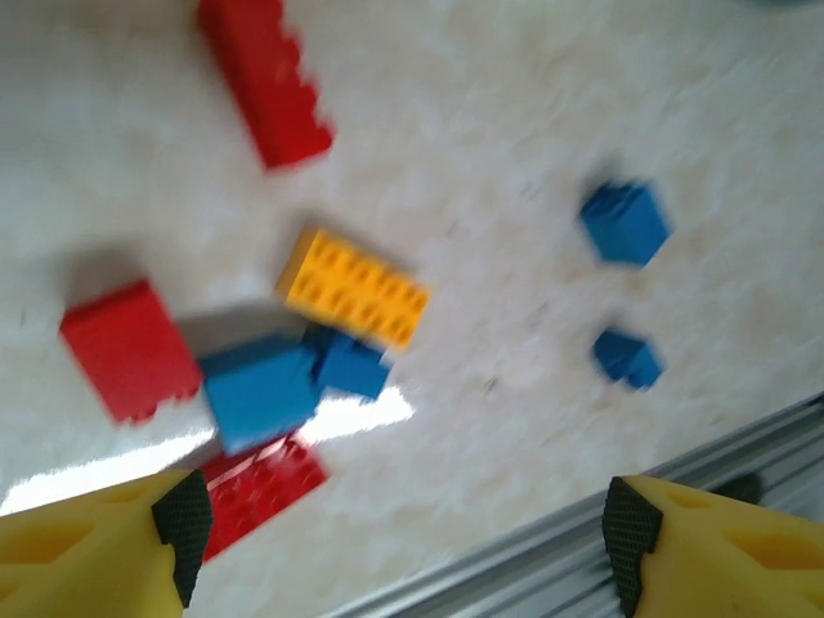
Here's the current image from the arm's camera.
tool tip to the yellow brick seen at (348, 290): 134 millimetres
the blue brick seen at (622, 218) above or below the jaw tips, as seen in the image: above
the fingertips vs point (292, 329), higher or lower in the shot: lower
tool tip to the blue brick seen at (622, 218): 238 millimetres
